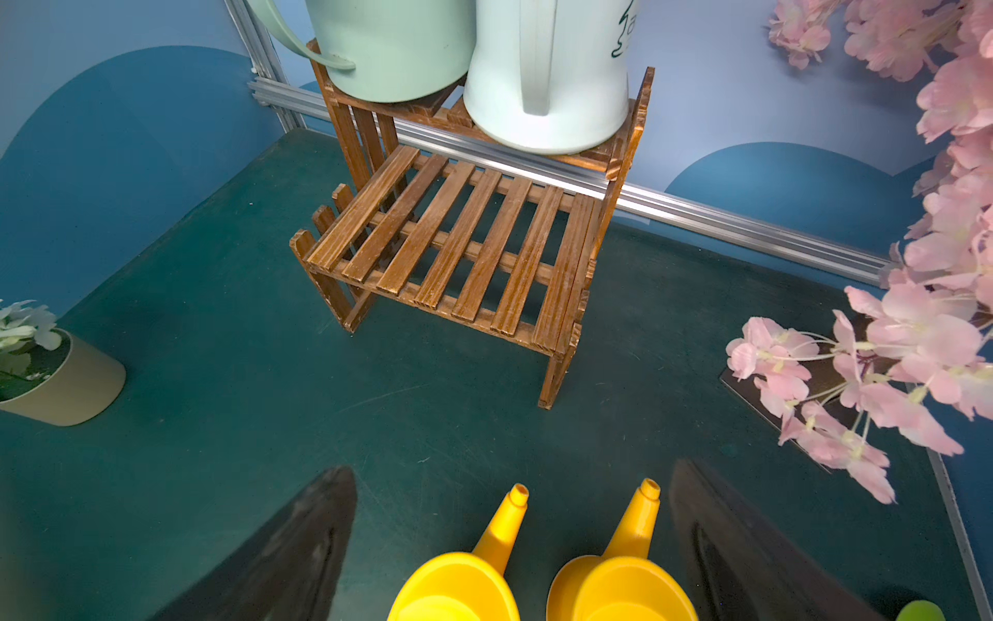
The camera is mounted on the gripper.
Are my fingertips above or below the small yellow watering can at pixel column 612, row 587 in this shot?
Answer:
Above.
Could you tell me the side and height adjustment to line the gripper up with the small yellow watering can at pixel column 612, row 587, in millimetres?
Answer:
81 mm to the right / 213 mm down.
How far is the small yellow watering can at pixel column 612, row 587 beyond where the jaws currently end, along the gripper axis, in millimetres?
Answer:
81 mm.
